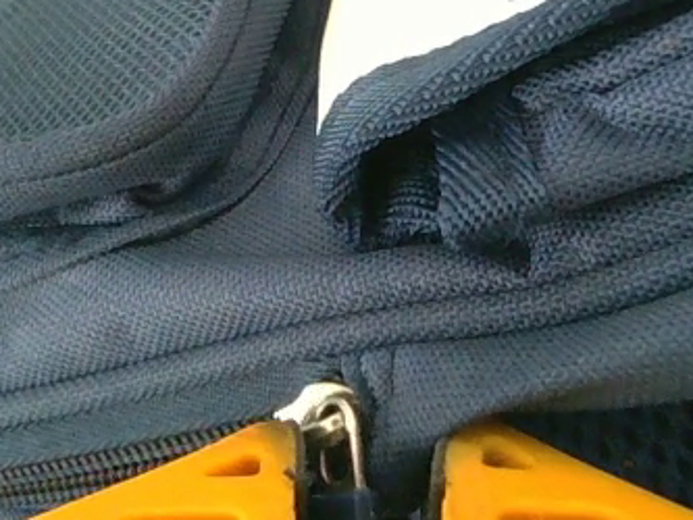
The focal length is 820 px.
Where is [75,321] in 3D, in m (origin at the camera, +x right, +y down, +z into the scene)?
(-0.037, 0.008, 0.115)

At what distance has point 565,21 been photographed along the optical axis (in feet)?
0.254

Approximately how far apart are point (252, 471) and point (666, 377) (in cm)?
4.4

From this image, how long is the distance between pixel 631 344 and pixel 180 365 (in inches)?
2.27

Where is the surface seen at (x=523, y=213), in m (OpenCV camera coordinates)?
(0.018, -0.005, 0.084)

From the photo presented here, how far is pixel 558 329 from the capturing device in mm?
91

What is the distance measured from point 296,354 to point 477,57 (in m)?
0.044

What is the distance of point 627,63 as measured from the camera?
0.252 ft

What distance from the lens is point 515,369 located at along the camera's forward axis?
9.2cm

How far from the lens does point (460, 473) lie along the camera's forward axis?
0.260 ft

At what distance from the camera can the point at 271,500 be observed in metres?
0.075

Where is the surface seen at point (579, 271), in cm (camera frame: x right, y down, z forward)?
(2.5, 0.1, 8.7)

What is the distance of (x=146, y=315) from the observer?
4.36 inches

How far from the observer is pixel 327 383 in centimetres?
10.1

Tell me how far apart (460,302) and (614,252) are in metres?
0.018

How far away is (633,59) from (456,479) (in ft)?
0.143

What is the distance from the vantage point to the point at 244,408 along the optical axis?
0.363 ft
